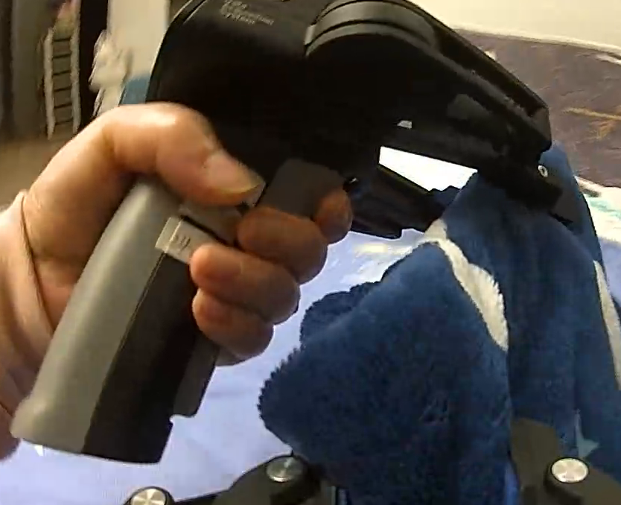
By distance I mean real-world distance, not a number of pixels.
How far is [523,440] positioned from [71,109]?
4461mm

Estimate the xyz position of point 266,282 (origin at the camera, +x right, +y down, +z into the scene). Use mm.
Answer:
(-12, 8, 118)

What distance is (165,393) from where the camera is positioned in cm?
10.4

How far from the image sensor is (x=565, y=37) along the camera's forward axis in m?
1.078

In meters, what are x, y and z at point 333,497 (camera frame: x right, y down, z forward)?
(0.002, 0.045, 0.077)

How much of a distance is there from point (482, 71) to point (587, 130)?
105.0 cm

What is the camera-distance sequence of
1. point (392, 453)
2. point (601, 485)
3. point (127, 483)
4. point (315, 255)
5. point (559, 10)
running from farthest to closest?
point (559, 10), point (127, 483), point (315, 255), point (392, 453), point (601, 485)

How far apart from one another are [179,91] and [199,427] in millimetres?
230

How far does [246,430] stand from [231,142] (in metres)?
0.211

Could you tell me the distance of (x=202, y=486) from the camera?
0.239 meters

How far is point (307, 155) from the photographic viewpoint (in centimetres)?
13.3

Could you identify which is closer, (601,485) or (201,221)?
(601,485)

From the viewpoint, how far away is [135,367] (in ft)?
0.326

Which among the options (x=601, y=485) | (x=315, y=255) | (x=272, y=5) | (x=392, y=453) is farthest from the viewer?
(x=315, y=255)

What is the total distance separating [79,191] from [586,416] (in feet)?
0.553

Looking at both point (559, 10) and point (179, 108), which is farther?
point (559, 10)

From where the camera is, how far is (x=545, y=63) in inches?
41.80

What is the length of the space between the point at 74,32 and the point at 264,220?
14.602 feet

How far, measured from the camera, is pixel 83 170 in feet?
0.394

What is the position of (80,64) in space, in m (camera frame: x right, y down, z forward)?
(-2.158, -1.636, 3.512)

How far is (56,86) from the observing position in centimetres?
348.5

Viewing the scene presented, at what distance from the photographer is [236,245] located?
0.396 feet

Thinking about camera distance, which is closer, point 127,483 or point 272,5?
point 272,5
